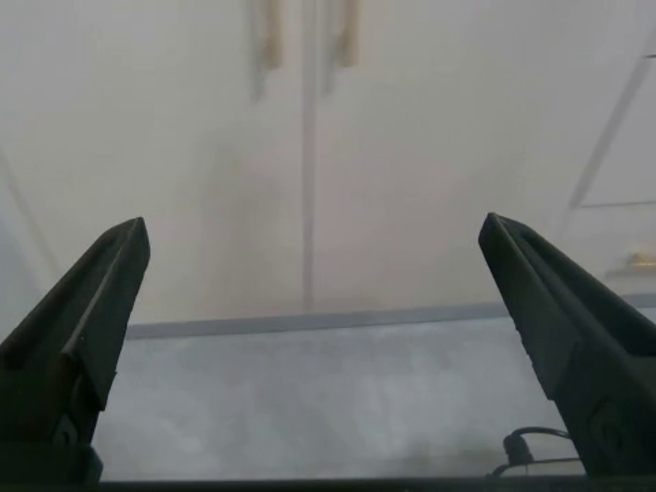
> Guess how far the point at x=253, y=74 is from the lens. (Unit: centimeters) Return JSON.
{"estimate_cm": 51}
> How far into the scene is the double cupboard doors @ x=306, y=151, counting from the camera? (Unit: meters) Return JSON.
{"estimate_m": 0.59}
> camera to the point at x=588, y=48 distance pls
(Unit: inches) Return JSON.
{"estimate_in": 22}
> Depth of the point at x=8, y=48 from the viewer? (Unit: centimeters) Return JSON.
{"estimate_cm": 45}
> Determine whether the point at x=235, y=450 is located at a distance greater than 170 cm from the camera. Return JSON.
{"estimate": false}
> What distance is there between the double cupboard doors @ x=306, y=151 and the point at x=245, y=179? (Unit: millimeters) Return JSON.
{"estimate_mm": 93}
